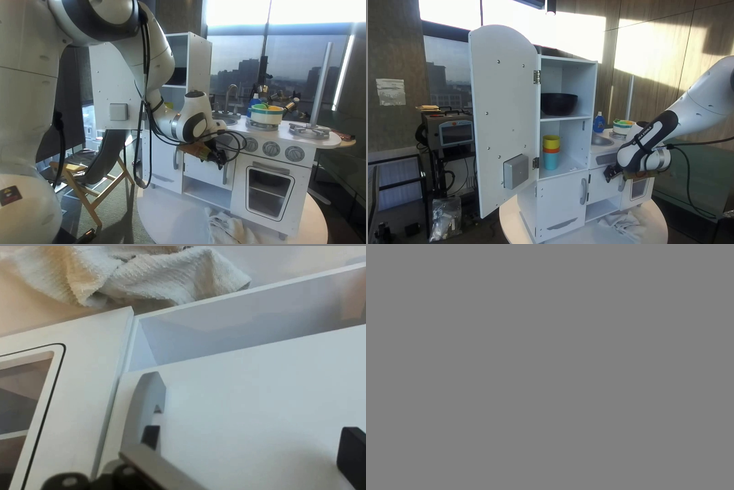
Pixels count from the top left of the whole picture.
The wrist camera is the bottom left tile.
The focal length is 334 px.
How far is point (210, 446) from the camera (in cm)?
19.8
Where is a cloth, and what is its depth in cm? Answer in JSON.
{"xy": [122, 266], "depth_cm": 33.0}
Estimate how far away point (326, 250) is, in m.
0.369
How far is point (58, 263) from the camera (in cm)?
35.8
